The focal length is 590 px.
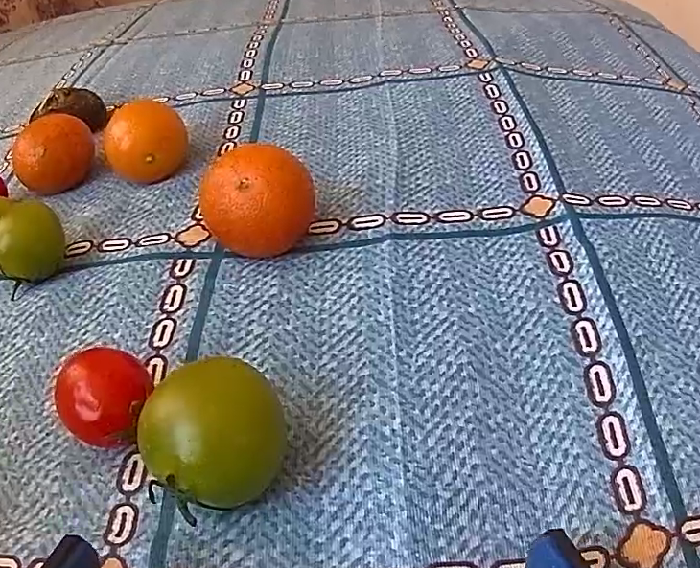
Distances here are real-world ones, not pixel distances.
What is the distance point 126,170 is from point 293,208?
0.091m

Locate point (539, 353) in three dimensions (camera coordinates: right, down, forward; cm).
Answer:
(5.4, 1.9, 16.2)

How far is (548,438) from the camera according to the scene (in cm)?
14.3

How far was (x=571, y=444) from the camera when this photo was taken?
0.140 metres

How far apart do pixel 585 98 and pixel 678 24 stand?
103.1 centimetres

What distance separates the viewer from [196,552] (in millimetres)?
123

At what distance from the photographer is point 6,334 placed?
7.02 inches

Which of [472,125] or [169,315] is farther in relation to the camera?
[472,125]

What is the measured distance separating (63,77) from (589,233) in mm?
339

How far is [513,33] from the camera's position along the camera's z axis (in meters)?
0.338

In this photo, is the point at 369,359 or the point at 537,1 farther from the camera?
the point at 537,1

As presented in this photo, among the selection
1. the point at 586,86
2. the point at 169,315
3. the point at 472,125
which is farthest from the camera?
the point at 586,86

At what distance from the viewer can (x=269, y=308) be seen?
7.19 inches

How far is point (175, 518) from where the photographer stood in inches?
5.11

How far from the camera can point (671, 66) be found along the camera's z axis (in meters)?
0.326

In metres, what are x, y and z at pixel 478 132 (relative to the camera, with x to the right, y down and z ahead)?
(0.057, -0.069, 0.256)

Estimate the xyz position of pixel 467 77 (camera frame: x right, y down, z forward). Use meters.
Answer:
(0.062, -0.110, 0.294)

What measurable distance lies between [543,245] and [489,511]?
0.100m

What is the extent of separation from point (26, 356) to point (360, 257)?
116 millimetres

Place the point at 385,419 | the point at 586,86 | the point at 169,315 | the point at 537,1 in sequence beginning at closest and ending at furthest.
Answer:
the point at 385,419 < the point at 169,315 < the point at 586,86 < the point at 537,1

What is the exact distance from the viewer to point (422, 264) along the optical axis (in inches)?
7.52

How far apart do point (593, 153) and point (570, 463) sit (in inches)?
6.03

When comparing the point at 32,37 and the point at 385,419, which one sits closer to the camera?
the point at 385,419
